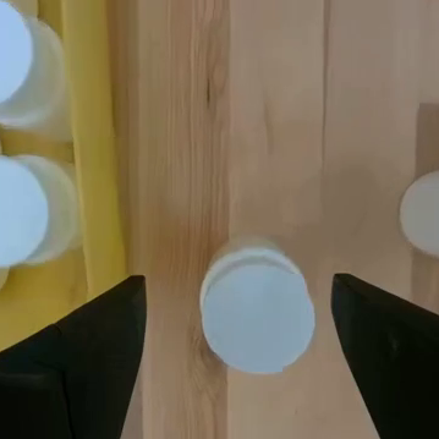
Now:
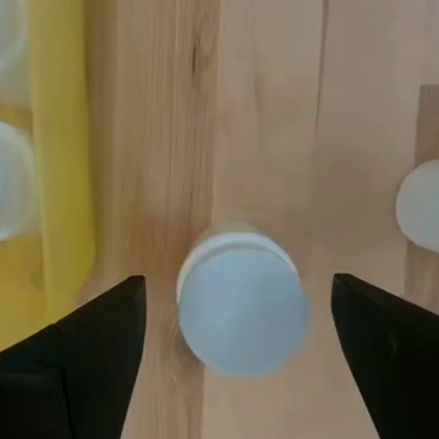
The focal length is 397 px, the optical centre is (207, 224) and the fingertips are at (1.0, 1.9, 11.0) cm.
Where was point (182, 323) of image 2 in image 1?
[205, 329]
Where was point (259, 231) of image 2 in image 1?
[273, 245]
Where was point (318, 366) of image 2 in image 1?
[329, 367]
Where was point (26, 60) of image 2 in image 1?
[66, 107]
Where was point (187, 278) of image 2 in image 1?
[209, 289]
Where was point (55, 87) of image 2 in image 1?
[90, 128]
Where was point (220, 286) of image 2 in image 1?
[238, 297]
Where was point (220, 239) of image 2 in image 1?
[237, 254]
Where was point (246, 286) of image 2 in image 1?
[260, 296]
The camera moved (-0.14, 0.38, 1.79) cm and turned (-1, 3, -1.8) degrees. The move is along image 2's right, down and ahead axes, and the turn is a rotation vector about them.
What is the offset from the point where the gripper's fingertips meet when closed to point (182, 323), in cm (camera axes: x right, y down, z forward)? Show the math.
In image 1: (205, 329)
Lens distortion: small
Without the rotation = (205, 329) rotated by (1, -3, 1.8) degrees = (181, 321)
Shift in y = 321 − 323 = -2 px, too small to triangulate
Estimated depth ≈ 10.8 cm
Right of the camera = (x − centre x) × depth / focal length = (182 − 207) × 10.8 / 397 = -0.7 cm
Down from the camera = (y − centre y) × depth / focal length = (323 − 224) × 10.8 / 397 = 2.7 cm
Offset = (right, down, depth) − fingertips = (-0.7, 2.7, 10.8) − (1.0, 1.9, 11.0) = (-1.7, 0.8, -0.2) cm
Is that point where the fingertips would close? yes
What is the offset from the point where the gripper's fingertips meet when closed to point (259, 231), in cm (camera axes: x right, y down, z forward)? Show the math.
In image 1: (273, 245)
Lens distortion: small
Without the rotation = (273, 245) rotated by (1, -3, 1.8) degrees = (251, 240)
Shift in y = 240 − 231 = 9 px, too small to triangulate
Estimated depth ≈ 16.8 cm
Right of the camera = (x − centre x) × depth / focal length = (259 − 207) × 16.8 / 397 = 2.2 cm
Down from the camera = (y − centre y) × depth / focal length = (231 − 224) × 16.8 / 397 = 0.3 cm
Offset = (right, down, depth) − fingertips = (2.2, 0.3, 16.8) − (1.0, 1.9, 11.0) = (1.2, -1.6, 5.8) cm
Is that point where the fingertips would close? no
